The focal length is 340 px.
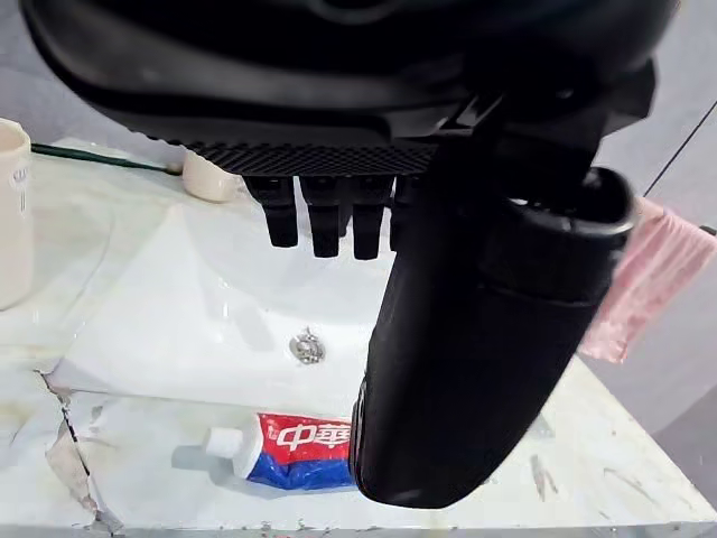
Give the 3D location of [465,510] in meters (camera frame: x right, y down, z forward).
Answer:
(0.069, 0.171, 0.259)

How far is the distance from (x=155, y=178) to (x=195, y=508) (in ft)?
1.532

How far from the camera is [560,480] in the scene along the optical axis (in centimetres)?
31.6

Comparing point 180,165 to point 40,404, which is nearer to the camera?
point 40,404

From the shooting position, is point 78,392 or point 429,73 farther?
point 78,392

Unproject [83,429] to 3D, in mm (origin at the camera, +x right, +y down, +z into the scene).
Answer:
(-181, 90, 211)

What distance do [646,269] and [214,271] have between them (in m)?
0.911

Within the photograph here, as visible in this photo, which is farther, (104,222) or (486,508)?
(104,222)

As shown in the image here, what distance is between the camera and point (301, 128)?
0.055 m

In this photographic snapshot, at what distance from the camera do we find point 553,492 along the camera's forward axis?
0.302 m

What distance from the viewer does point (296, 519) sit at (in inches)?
8.40

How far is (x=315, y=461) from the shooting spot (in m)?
0.229

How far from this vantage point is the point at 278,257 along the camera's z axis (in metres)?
0.521

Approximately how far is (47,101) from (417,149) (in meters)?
0.608

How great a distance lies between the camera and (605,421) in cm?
42.0

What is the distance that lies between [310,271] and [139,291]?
24.5cm

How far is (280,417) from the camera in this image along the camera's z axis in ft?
0.810

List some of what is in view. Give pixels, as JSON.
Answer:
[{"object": "drain", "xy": [305, 349]}]
